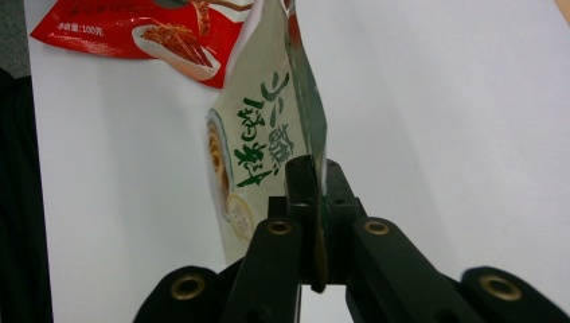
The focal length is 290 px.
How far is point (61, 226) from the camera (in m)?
0.205
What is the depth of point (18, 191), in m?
0.272
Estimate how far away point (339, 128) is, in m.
0.243
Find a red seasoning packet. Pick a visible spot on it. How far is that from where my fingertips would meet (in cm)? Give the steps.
Where the fingertips would meet: pixel (307, 178), depth ~ 11.2 cm
Red seasoning packet: pixel (180, 31), depth ~ 22.5 cm
Ahead = object depth - fingertip depth = 22.5 - 11.2 = 11.3 cm
Right of the fingertips ~ -8.9 cm
Down from the fingertips ~ -10.7 cm
Straight-line distance = sqrt(ahead**2 + right**2 + down**2) = sqrt(11.3**2 + (-8.9)**2 + (-10.7)**2) = 17.9 cm
